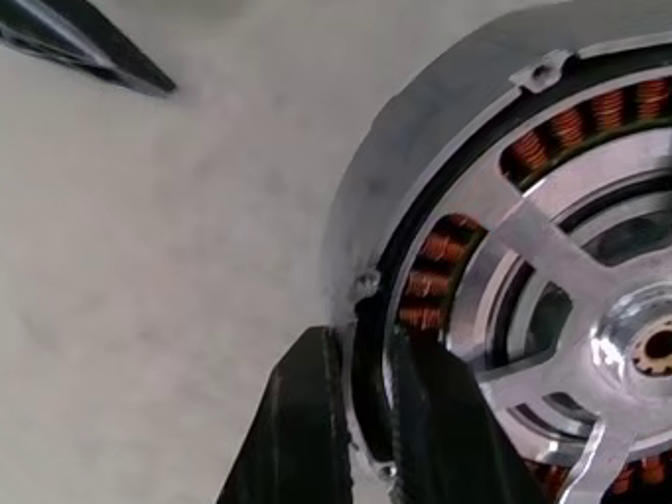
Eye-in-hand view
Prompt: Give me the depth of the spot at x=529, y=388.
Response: 9.9 centimetres.

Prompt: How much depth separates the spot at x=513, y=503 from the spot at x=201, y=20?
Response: 14.2 centimetres.

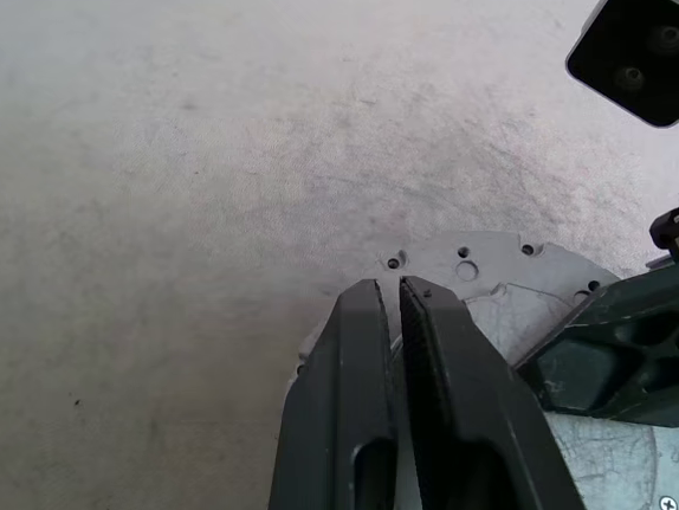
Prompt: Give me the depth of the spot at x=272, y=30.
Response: 23.9 centimetres.

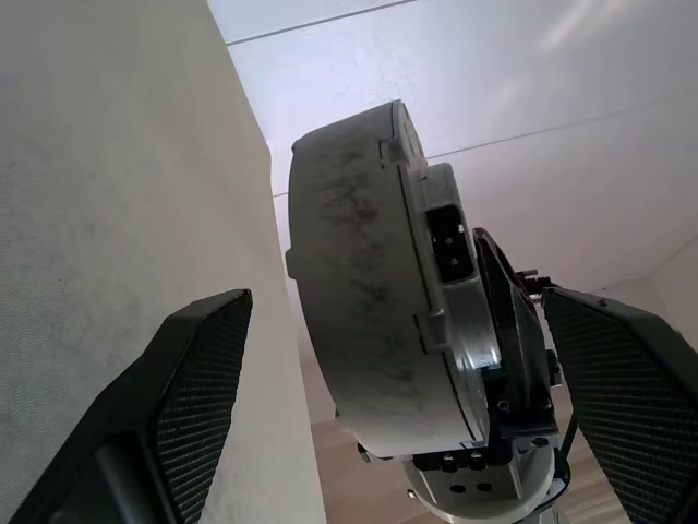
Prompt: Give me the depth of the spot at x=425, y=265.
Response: 8.4 centimetres.

